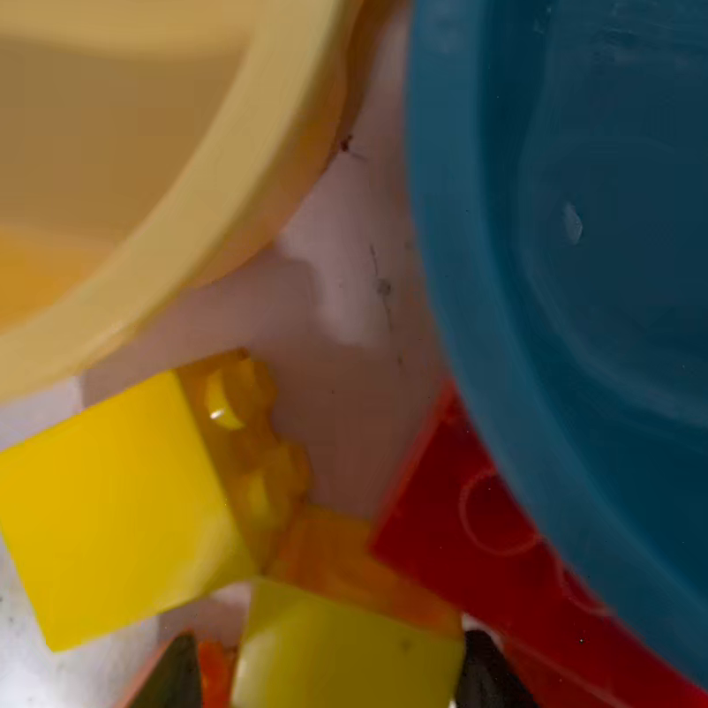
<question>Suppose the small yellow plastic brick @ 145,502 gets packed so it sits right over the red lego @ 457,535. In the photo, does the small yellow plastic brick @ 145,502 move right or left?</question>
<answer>right</answer>
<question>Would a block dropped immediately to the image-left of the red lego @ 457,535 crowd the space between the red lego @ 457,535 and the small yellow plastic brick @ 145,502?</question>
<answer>yes</answer>
